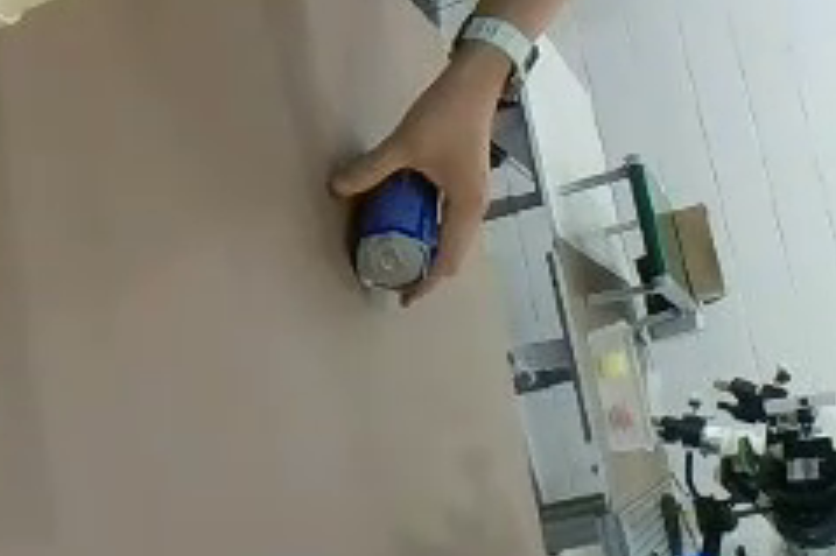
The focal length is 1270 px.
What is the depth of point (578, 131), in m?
3.331
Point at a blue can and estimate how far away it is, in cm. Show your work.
Position in the image: (397, 222)
Endpoints: (397, 173), (397, 288)
Size in the image = 288 - 173 = 115 px
Real size ~ 7.9 cm
Depth = focal length * real size / size in the image = 1270 * 7.9 / 115 = 87.2 cm
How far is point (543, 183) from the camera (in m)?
2.726
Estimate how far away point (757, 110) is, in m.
4.312
